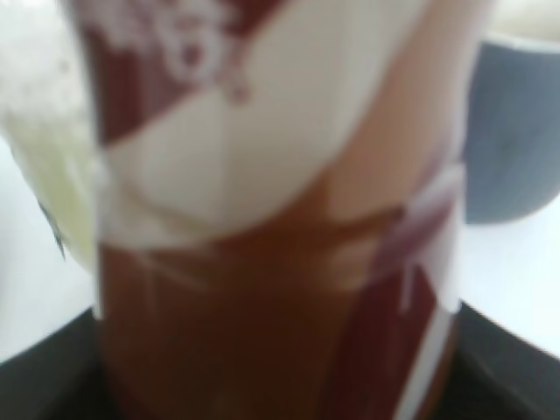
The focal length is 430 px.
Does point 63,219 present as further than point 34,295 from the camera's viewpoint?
No

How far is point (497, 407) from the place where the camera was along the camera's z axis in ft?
0.214

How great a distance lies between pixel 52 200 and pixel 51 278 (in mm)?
50

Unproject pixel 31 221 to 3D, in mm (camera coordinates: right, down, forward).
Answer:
(-106, 12, 182)

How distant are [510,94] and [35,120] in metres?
0.137

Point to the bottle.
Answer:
(271, 219)

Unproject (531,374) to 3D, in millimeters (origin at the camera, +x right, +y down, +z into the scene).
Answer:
(38, 27, 66)

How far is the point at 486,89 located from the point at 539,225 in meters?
0.081

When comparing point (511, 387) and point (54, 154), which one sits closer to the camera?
point (511, 387)

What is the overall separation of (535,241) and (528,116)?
65 mm

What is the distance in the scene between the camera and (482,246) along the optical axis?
0.177m

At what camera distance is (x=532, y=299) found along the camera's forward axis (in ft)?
0.524

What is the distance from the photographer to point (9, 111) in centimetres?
10.6

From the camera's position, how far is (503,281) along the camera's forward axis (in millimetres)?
166

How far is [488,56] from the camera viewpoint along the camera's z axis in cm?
13.3

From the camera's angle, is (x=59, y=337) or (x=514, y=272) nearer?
(x=59, y=337)

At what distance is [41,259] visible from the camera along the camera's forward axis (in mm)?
168

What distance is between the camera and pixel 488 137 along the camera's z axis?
14.6 centimetres
